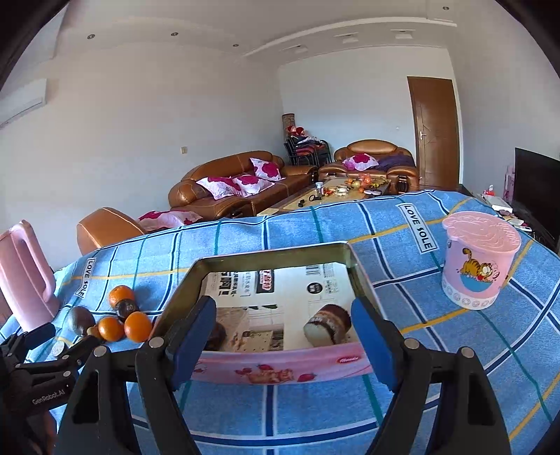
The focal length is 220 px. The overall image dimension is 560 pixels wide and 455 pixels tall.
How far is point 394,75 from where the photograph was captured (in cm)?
268.3

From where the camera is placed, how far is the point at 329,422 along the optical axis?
11.0 cm

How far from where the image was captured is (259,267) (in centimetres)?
28.1

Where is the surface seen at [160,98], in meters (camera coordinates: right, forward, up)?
(-1.526, 1.919, 1.775)

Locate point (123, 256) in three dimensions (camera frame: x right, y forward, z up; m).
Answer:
(-0.306, 0.330, -0.030)

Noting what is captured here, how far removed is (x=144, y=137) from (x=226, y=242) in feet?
8.198

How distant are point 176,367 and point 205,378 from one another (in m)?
0.123

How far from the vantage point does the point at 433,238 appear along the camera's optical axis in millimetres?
268

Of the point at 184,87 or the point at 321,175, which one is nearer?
the point at 184,87

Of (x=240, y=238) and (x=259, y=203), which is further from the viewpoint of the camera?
(x=259, y=203)

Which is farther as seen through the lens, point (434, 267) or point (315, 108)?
point (315, 108)

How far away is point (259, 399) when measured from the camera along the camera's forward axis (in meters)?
0.139

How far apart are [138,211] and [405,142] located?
4.341 metres

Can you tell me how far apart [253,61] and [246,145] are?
1.875 metres

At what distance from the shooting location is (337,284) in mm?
257

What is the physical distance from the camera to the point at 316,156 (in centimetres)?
363.0

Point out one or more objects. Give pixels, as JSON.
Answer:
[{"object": "pink lidded cartoon-cat cup", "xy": [477, 259]}]

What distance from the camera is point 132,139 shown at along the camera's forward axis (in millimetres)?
1786
